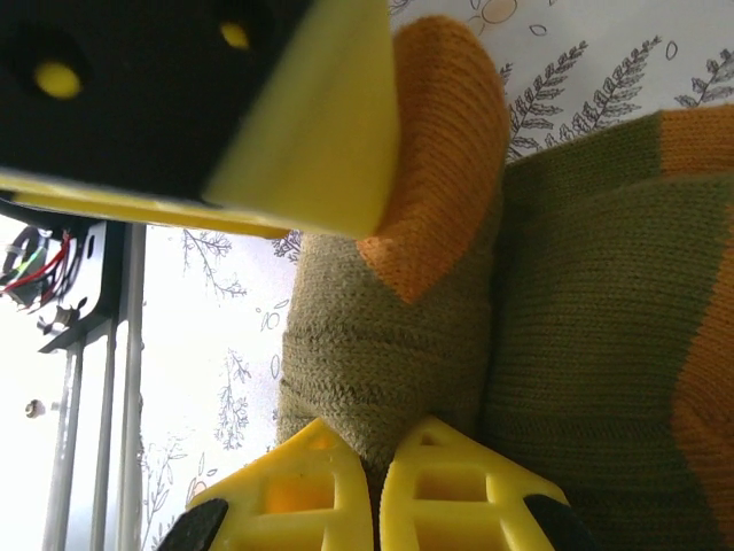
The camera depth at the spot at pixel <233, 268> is 0.18m.
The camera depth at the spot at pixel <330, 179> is 0.05m.
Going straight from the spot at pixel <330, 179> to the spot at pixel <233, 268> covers 0.14m.
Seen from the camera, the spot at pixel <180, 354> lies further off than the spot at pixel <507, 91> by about 0.05m.
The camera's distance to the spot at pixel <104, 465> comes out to 0.19m.
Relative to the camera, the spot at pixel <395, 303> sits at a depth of 0.08m.
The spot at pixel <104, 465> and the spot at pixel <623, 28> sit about 0.25m from each other.
